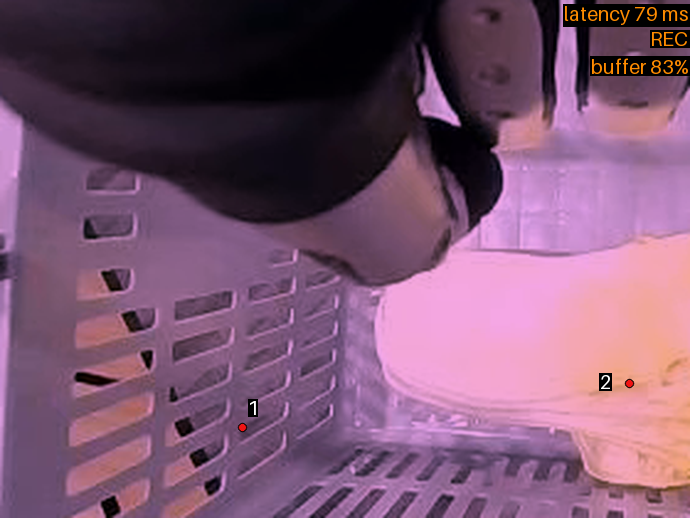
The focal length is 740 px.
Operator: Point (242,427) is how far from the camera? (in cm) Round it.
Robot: about 33 centimetres
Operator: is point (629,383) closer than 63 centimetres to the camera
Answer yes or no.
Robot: yes
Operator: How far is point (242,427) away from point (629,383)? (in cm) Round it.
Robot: about 16 centimetres
